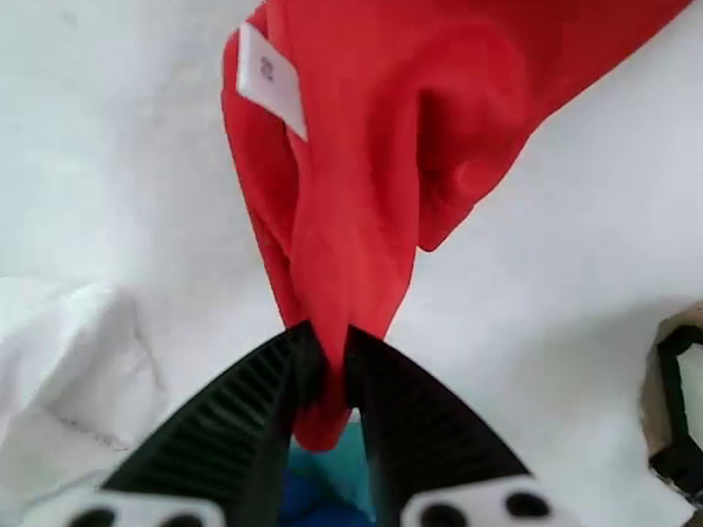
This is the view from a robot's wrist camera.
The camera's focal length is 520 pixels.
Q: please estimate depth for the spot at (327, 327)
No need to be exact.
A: approximately 13 cm
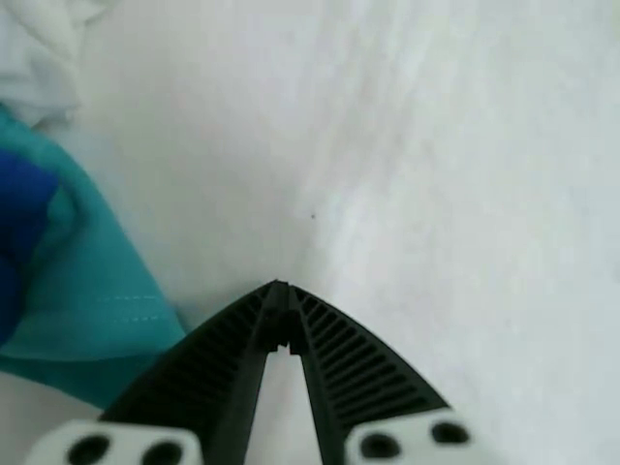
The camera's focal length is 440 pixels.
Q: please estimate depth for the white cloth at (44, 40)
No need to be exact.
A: approximately 10 cm
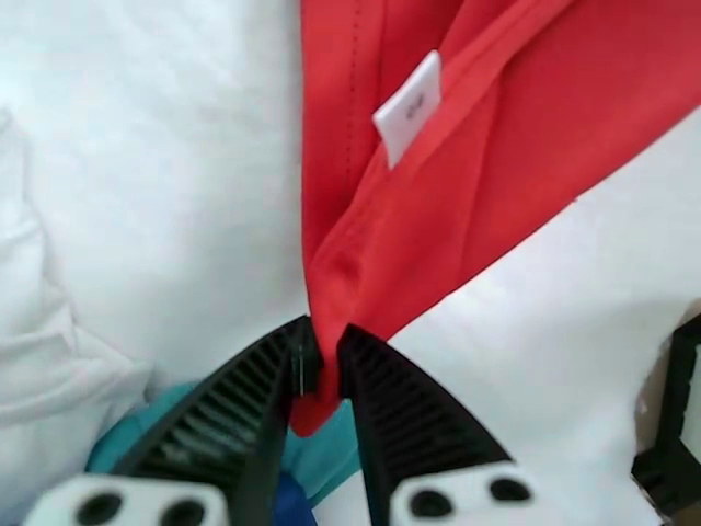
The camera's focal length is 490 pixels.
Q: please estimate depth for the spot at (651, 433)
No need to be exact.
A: approximately 20 cm
